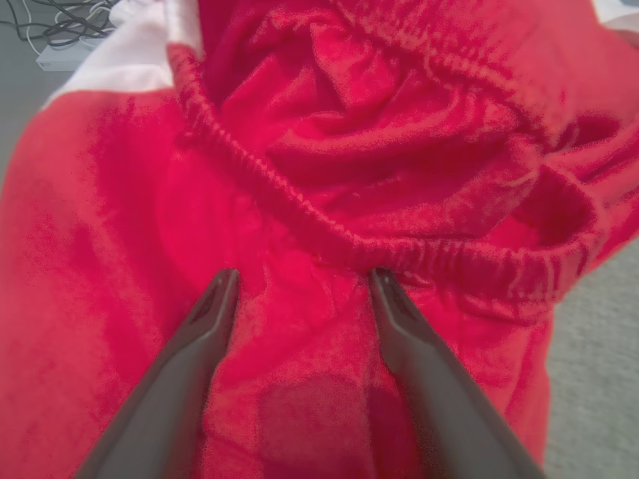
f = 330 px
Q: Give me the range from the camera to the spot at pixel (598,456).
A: Looks like 8.8 cm.
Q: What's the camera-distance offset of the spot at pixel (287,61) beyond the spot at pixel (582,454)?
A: The spot at pixel (287,61) is 2.3 cm farther back.
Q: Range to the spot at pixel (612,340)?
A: About 10.1 cm from the camera.
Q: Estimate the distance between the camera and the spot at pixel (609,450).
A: Approximately 8.8 cm.
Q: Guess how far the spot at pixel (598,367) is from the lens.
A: Around 9.8 cm.
